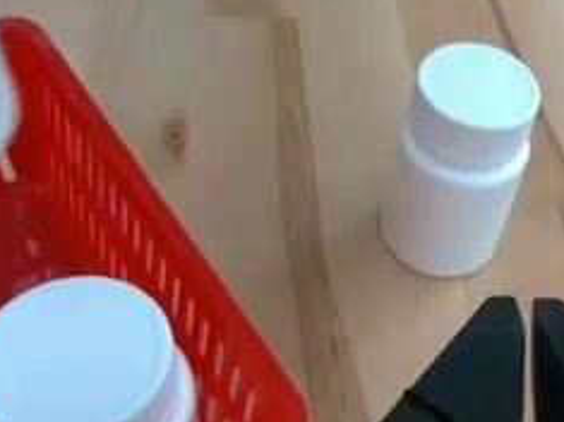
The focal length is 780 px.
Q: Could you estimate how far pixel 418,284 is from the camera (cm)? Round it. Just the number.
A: 26
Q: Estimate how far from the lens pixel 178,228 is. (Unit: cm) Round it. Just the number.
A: 20
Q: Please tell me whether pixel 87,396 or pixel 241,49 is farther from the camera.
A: pixel 241,49
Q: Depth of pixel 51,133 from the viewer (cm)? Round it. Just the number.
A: 25
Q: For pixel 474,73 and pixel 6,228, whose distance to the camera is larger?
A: pixel 6,228
